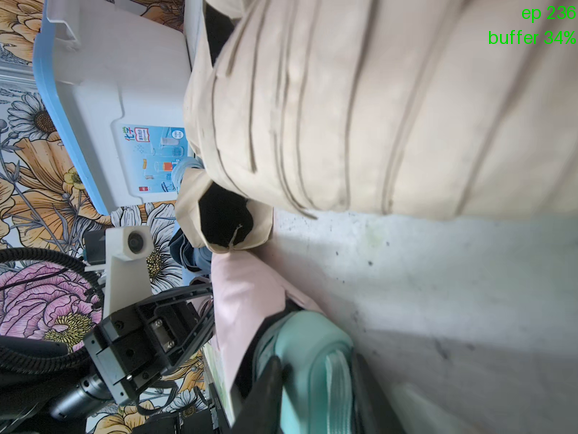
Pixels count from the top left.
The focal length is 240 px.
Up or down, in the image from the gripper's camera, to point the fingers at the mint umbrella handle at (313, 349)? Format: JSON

{"estimate": "up"}

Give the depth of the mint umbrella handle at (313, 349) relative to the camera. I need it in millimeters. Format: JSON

{"estimate_mm": 86}

